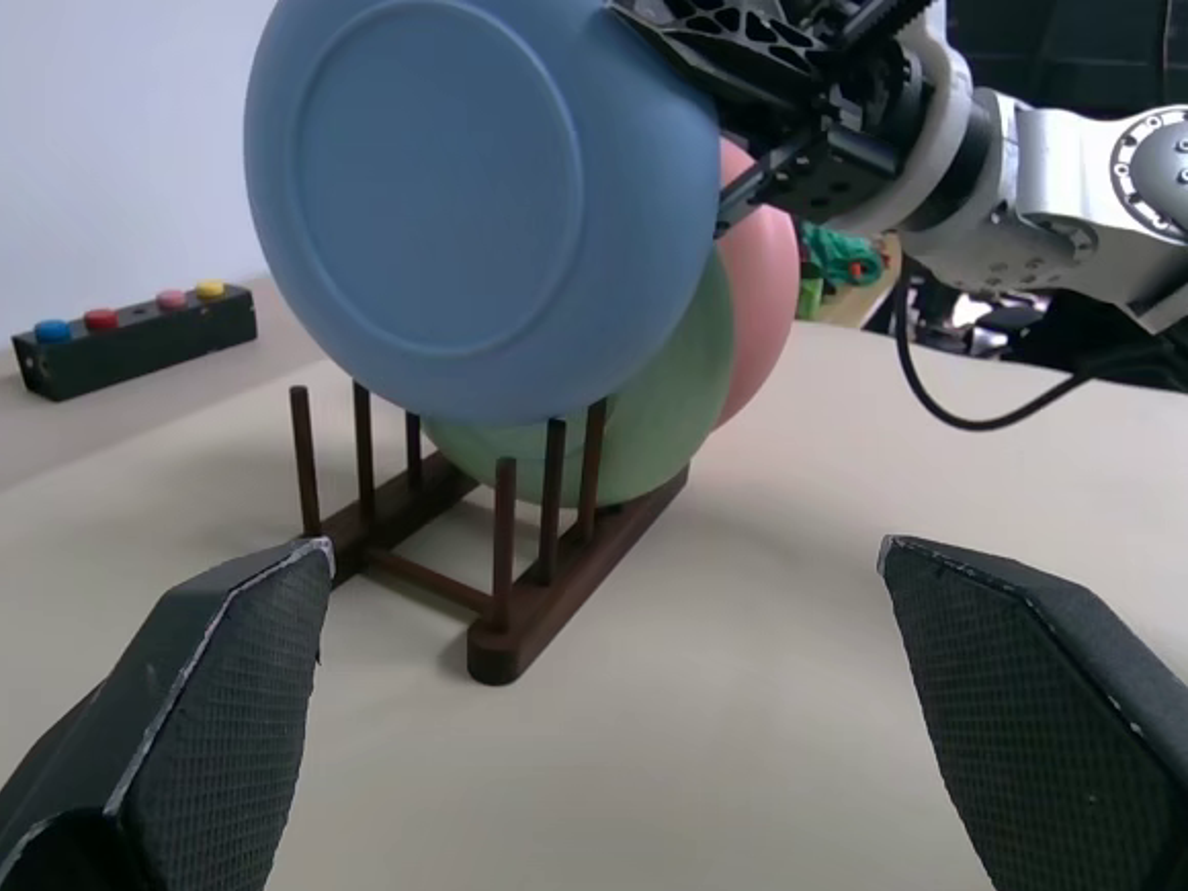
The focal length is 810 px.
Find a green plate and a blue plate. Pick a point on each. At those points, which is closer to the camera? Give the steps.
Green plate: pixel (662, 414), depth ≈ 33.9 cm
Blue plate: pixel (484, 175), depth ≈ 22.8 cm
Depths: 22.8 < 33.9
Answer: blue plate
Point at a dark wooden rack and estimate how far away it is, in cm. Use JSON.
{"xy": [525, 609], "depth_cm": 31.7}
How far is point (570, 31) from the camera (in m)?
0.21
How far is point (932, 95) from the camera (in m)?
0.25
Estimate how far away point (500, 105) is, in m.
0.22
